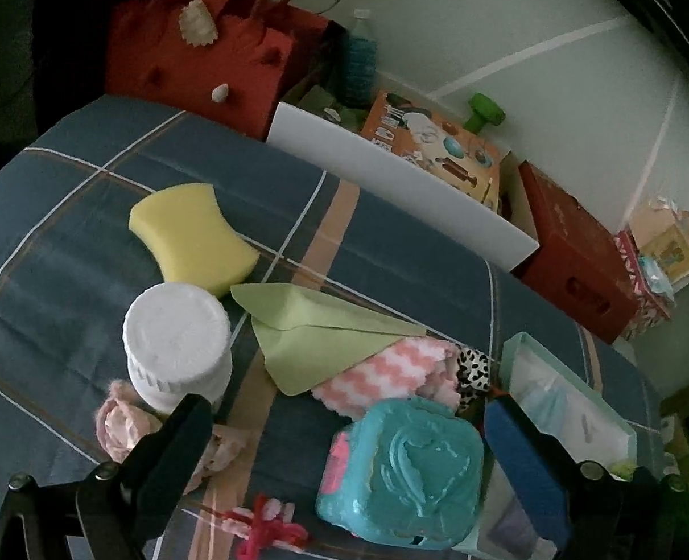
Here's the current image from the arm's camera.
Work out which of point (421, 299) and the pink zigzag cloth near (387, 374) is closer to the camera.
The pink zigzag cloth near (387, 374).
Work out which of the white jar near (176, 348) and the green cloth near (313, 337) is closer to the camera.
The white jar.
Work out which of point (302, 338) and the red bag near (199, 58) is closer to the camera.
Point (302, 338).
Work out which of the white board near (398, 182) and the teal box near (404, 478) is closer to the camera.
The teal box.
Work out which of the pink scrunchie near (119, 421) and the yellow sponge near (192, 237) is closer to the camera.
The pink scrunchie.
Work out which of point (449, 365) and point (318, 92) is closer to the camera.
Point (449, 365).
